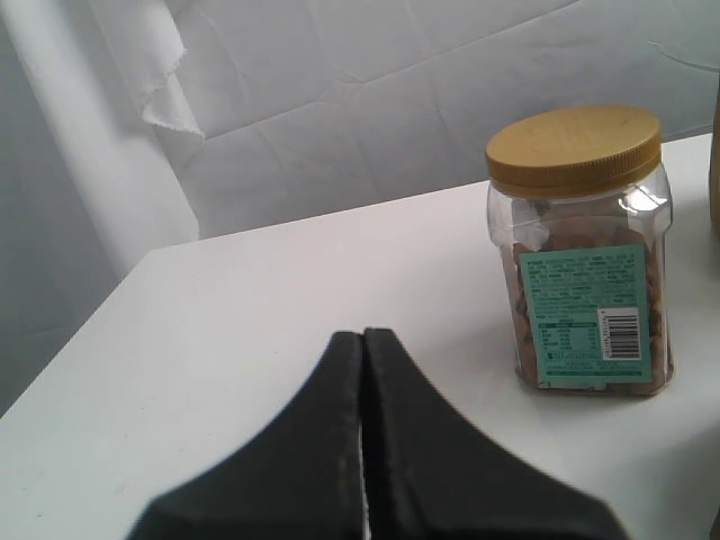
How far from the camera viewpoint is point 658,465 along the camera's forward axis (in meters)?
0.293

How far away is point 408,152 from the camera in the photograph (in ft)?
2.666

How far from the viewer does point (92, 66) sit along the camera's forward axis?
29.06 inches

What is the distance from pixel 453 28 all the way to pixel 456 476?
2.404ft

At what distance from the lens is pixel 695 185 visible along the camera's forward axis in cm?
49.7

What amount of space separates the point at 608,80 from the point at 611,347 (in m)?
0.545

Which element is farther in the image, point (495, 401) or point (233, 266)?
point (233, 266)

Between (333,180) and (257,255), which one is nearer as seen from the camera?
(257,255)

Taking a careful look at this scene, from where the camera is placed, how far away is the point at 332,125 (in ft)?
2.625

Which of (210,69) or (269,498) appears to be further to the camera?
(210,69)

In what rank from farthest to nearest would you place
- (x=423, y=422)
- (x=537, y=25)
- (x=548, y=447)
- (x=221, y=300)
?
(x=537, y=25) > (x=221, y=300) > (x=548, y=447) > (x=423, y=422)

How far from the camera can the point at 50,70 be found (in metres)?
0.710

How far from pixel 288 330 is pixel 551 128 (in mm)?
285

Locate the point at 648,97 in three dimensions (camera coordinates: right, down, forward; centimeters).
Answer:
(38.9, -19.8, 75.0)

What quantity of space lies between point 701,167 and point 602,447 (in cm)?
33.3

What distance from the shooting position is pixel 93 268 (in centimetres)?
86.0

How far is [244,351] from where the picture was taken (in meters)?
0.478

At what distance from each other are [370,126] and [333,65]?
98mm

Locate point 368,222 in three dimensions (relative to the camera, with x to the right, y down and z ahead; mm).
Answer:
(12, -26, 623)

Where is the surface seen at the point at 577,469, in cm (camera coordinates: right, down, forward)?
(11.9, 12.1, 30.2)

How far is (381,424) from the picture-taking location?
0.285 ft

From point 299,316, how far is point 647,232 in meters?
0.307

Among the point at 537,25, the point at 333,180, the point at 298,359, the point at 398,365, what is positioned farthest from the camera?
the point at 333,180
